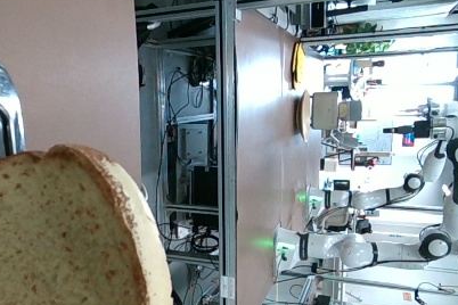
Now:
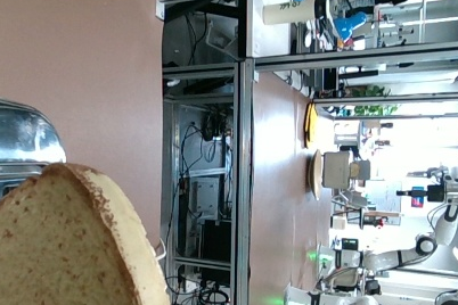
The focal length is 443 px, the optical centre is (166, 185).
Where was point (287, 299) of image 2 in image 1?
[277, 240]
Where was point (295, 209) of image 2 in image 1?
[283, 152]
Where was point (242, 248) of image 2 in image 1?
[228, 193]
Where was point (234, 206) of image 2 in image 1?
[219, 151]
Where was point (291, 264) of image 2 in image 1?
[279, 206]
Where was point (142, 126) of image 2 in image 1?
[117, 70]
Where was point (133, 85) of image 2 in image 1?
[104, 26]
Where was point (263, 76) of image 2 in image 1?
[246, 15]
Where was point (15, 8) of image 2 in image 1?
out of view
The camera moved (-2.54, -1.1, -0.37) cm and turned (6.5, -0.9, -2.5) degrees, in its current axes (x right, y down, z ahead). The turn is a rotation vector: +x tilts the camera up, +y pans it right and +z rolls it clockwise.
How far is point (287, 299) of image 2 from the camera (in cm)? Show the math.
Same point in image 1: (277, 240)
Lens distortion: small
Without the rotation = (277, 240) rotated by (-6.5, 0.9, 2.5) degrees = (283, 297)
Parallax in x = 283 - 287 = -4 px, too small to triangulate
Depth by eye ≈ 208.5 cm
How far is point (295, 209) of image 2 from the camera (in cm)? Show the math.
Same point in image 1: (283, 152)
Lens distortion: small
Without the rotation = (283, 152) rotated by (-6.5, 0.9, 2.5) degrees = (291, 208)
Parallax in x = 291 - 295 = -4 px, too small to triangulate
Depth by eye ≈ 220.1 cm
